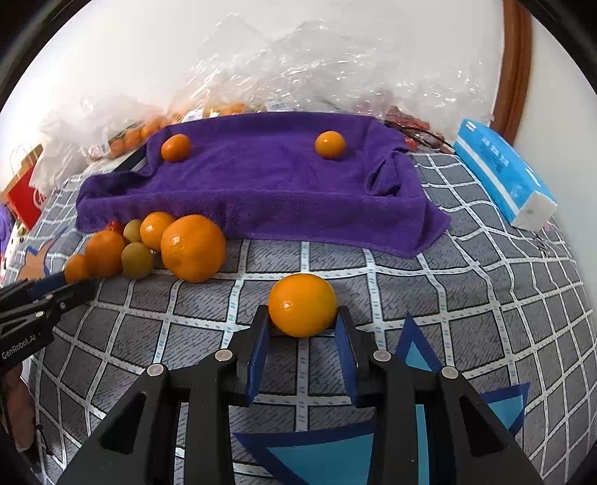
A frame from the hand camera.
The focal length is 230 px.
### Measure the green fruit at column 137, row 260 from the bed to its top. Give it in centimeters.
about 2.1 cm

